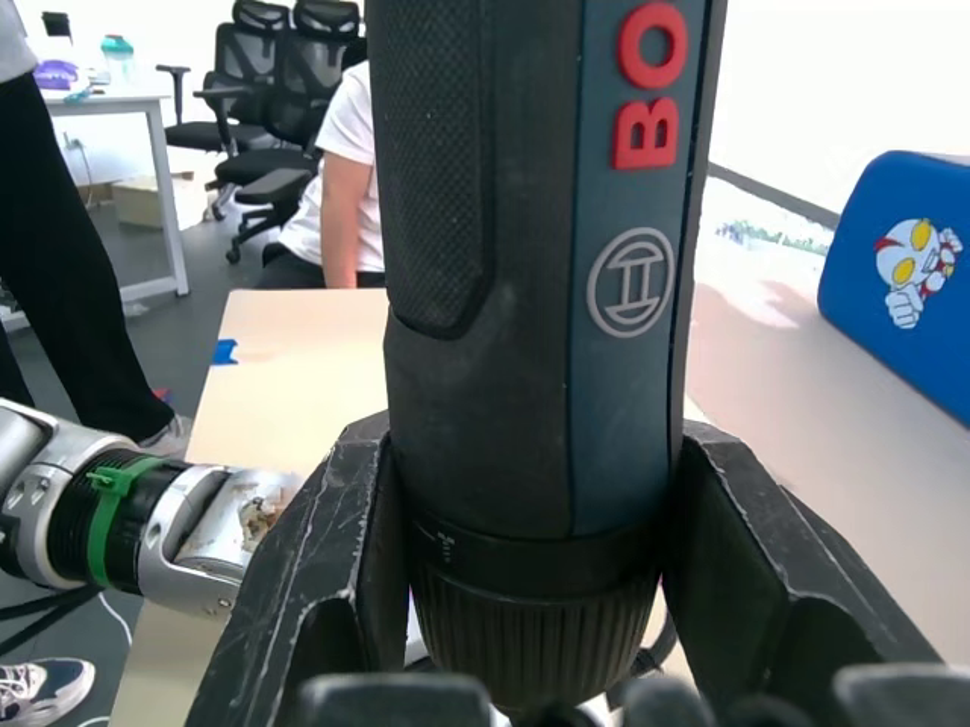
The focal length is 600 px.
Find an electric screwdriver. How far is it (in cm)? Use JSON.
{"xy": [543, 124], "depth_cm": 5.4}
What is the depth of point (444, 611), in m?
0.078
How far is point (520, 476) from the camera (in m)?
0.065
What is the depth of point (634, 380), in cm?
6.4
